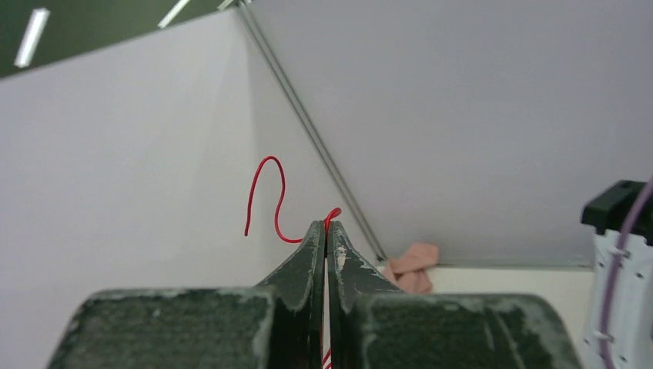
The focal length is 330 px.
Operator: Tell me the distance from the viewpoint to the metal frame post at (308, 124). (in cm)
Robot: approximately 104.8 centimetres
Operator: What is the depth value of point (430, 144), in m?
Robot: approximately 0.892 metres
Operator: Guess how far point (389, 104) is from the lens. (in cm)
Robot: approximately 88.4 centimetres
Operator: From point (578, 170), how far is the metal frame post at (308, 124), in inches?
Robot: approximately 28.3 inches
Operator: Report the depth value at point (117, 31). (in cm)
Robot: approximately 278.8 centimetres
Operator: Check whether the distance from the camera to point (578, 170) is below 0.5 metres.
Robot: no
